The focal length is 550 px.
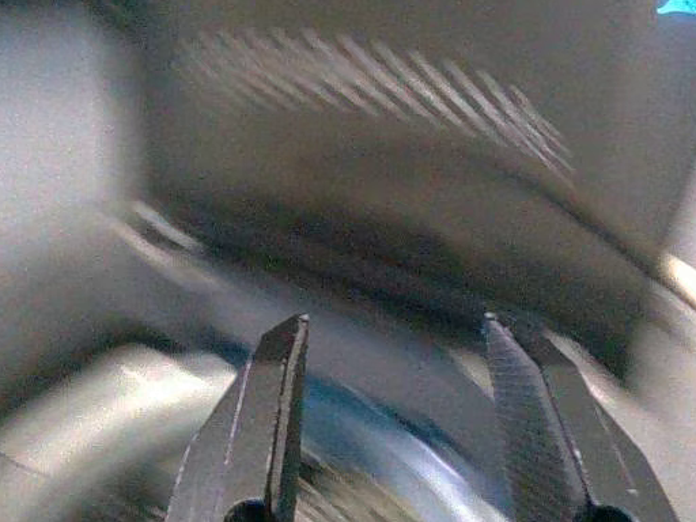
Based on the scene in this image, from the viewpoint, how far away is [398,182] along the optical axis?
349mm

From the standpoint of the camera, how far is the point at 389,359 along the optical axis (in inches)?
15.13

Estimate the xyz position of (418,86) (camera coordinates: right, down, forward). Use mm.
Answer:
(40, -100, 315)

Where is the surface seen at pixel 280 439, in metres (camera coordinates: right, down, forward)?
(-0.009, 0.024, 0.075)

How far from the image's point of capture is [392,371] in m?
0.386

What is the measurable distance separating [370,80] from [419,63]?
0.035 m

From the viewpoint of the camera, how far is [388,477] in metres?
0.466

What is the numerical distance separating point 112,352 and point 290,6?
1.001 ft

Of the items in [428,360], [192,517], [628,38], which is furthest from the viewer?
[428,360]

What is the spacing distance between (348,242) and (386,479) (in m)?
0.217

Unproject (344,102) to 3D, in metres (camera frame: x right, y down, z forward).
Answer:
(-0.002, -0.100, 0.347)

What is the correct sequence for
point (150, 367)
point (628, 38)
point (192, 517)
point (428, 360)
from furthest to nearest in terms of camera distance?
1. point (150, 367)
2. point (428, 360)
3. point (628, 38)
4. point (192, 517)

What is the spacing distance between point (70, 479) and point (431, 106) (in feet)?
1.260

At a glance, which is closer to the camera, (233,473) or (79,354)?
(233,473)

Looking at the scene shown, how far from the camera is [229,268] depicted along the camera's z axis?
443mm

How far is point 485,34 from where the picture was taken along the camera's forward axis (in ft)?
0.925

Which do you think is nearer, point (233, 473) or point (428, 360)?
point (233, 473)

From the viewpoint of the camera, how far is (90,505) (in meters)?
0.431

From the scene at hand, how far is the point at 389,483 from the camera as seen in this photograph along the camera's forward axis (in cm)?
47.0

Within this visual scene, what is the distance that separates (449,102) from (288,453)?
0.268 m

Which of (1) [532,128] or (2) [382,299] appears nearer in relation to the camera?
(1) [532,128]

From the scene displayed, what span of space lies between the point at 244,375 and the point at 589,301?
262 mm

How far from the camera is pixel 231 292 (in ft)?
1.447
